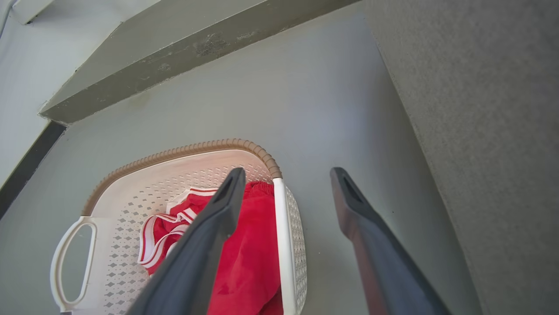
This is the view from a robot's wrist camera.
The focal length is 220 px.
What's the spatial distance between point (117, 217) and point (132, 229) in cm? Format: JSON
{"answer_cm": 3.1}
What's the spatial distance between point (116, 255) and point (71, 52) in cm? Format: JSON
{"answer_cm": 74.1}
What's the spatial distance between point (246, 238) and point (203, 183) in cm? Format: JSON
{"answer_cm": 11.7}
Depth of point (132, 229) from the viewer in cm? Format: JSON
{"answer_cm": 31.9}
camera to point (246, 238) distance pls
Give it in cm. Format: JSON
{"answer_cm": 24.0}
point (94, 267) further from lens than point (71, 52)
Format: JSON
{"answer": false}
How far away does point (117, 217) sit from the point where this was shot in cm? Format: JSON
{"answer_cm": 30.2}
distance from camera to point (116, 255) in cm? Format: JSON
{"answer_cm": 29.2}
